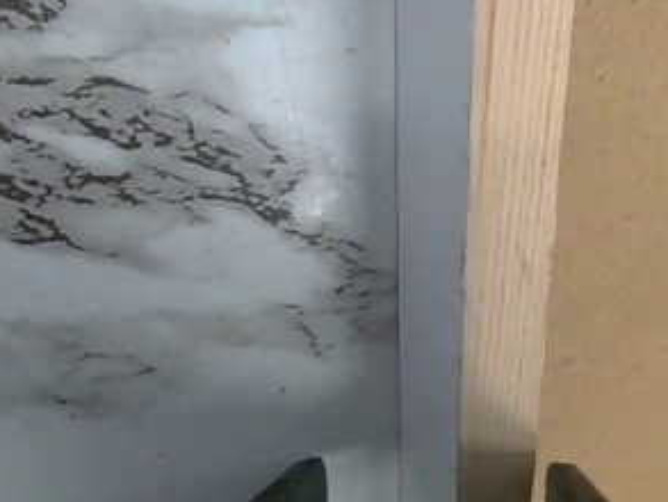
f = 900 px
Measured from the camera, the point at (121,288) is 0.126 m away.
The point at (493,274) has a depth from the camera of 0.120 m.
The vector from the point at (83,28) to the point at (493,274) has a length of 0.058 m.
